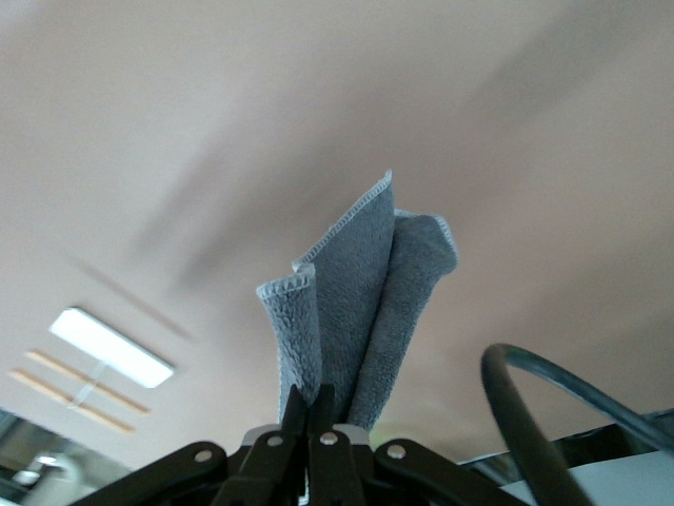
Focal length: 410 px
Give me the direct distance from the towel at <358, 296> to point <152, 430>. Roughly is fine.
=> Best guess: 109cm.
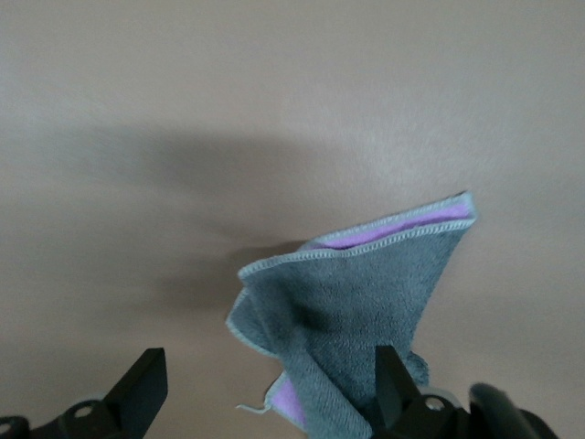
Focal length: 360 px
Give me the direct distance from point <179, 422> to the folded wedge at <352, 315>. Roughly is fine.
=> Best guess: 15cm.
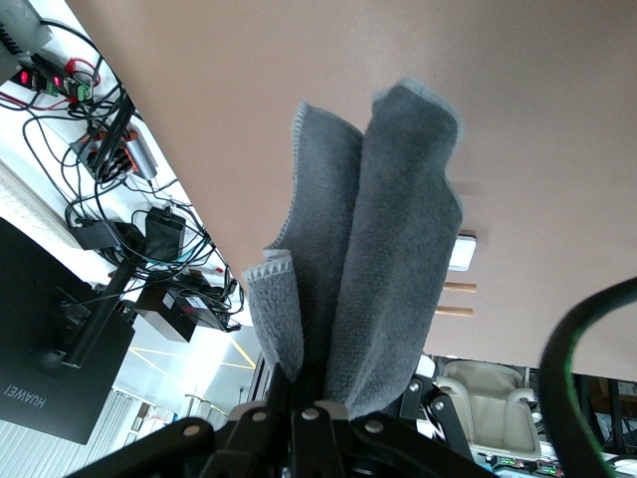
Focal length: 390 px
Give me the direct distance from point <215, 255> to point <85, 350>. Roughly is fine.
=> Best guess: 36cm.
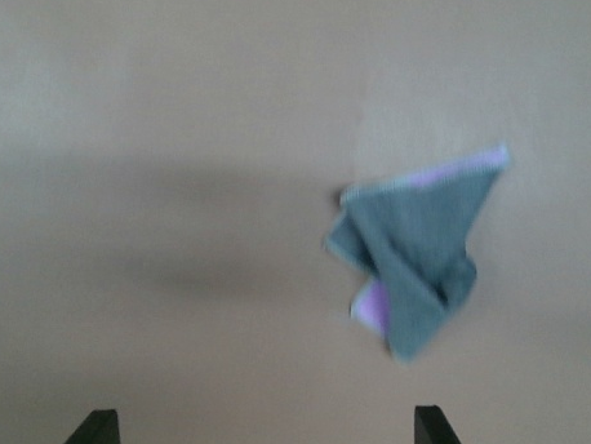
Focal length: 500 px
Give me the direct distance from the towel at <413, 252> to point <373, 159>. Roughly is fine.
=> Best guess: 9cm.
